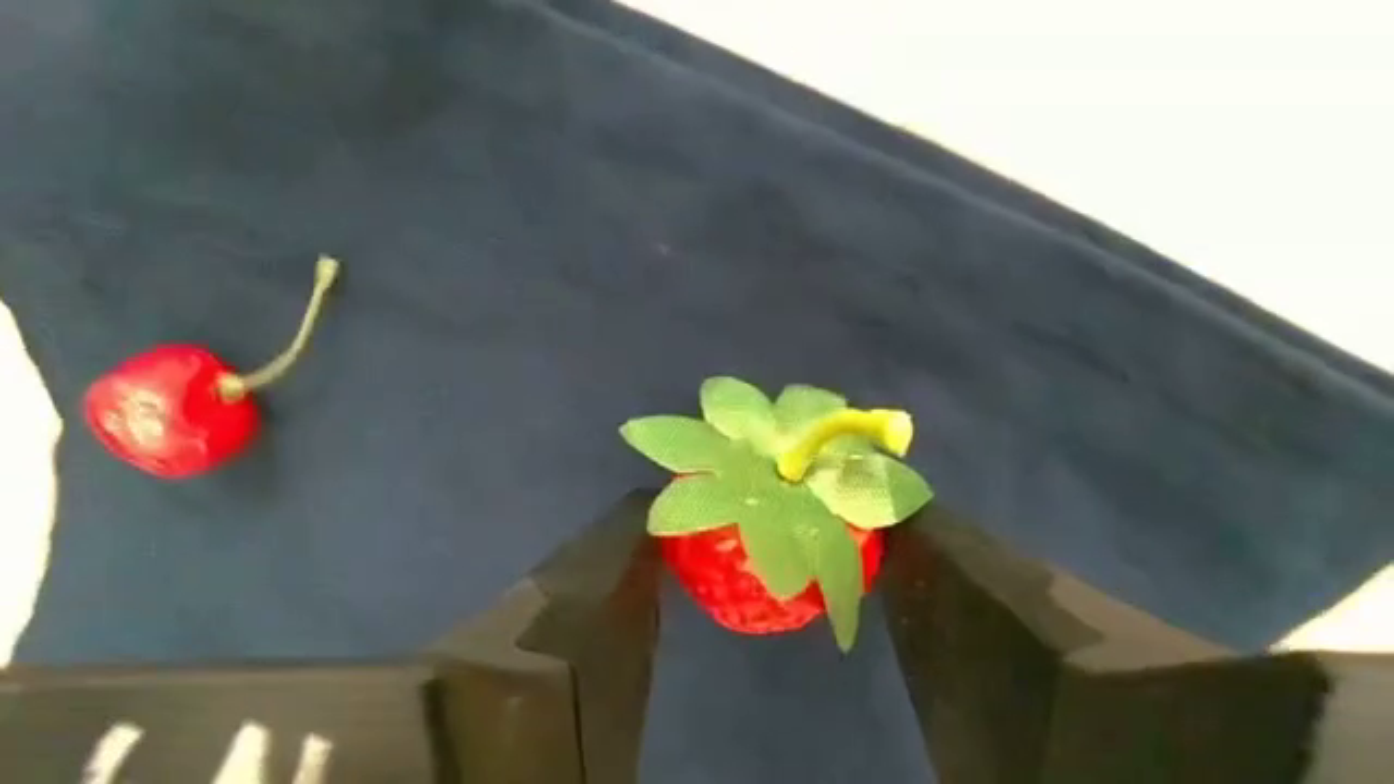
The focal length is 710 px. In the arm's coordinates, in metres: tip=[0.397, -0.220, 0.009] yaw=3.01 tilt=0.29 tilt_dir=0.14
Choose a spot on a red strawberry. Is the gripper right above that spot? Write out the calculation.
Red strawberry: pixel (767, 543)
Where the gripper would land: (779, 511)
Gap right in the image ≈ 0.001 m
Gap up in the image ≈ 0.006 m, ignoring height (the point only appears below the landing spot because of the viewpoint)
Image right, in the arm's axes = (cos(yaw), sin(yaw)) = (cos(3.01), sin(3.01)) = (-0.991, 0.131)
Image up, in the arm's axes = (-sin(yaw), cos(yaw)) = (-0.131, -0.991)
Move = gap right × image right + gap up × image up = 0.001 × (-0.991, 0.131) + 0.006 × (-0.131, -0.991) = (-0.002, -0.006) m
Target = tip + move = (0.397, -0.220) + (-0.002, -0.006) = (0.395, -0.226) m
Distance to move = √((-0.002)² + (-0.006)²) = 0.006 m
Lined up (within 0.02 m)? 0.006 < 0.02, so yes
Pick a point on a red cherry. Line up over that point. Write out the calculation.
Red cherry: pixel (166, 410)
Where the gripper would land: (779, 511)
Gap right in the image ≈ -0.106 m
Gap up in the image ≈ 0.007 m
Image right, in the arm's axes = (cos(yaw), sin(yaw)) = (cos(3.01), sin(3.01)) = (-0.991, 0.131)
Image up, in the arm's axes = (-sin(yaw), cos(yaw)) = (-0.131, -0.991)
Move = gap right × image right + gap up × image up = -0.106 × (-0.991, 0.131) + 0.007 × (-0.131, -0.991) = (0.104, -0.021) m
Target = tip + move = (0.397, -0.220) + (0.104, -0.021) = (0.501, -0.241) m
Distance to move = √(0.104² + (-0.021)²) = 0.106 m
Lined up before the move (within 0.02 m)? 0.106 ≥ 0.02, so no
